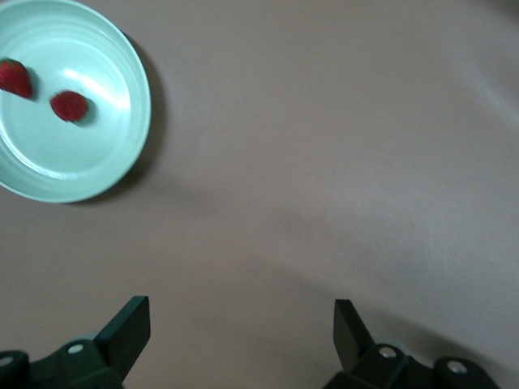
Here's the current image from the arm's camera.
With respect to the fingers, the plate at (54, 160) is located on the left.
Distance from the claw tips to the strawberry at (15, 80) is estimated at 33 centimetres.
Along the tool axis, the plate at (54, 160) sits beyond the tool tip by 18 centimetres.
